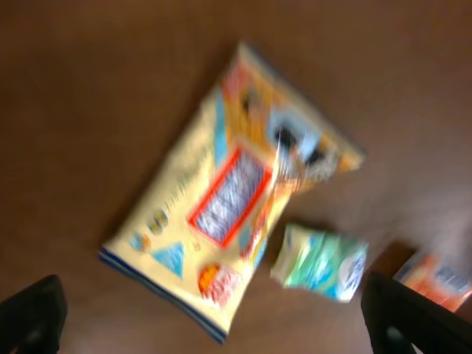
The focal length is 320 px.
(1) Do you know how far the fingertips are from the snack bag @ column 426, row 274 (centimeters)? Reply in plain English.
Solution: Measured from the fingertips, the snack bag @ column 426, row 274 is 31.0 cm away.
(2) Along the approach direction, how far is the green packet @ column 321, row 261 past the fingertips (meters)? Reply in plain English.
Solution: The along-axis distance from the fingertips to the green packet @ column 321, row 261 works out to 0.153 m.
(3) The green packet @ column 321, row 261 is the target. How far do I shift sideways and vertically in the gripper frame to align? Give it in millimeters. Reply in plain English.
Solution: The sideways and vertical offset from the gripper's axis to the green packet @ column 321, row 261 is 95 mm to the right and 121 mm down.
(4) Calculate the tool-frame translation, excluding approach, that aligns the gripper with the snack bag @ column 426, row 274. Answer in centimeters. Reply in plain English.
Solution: To line the gripper up with the snack bag @ column 426, row 274 in its own frame, it should move 20.9 cm to the right and 15.3 cm down.
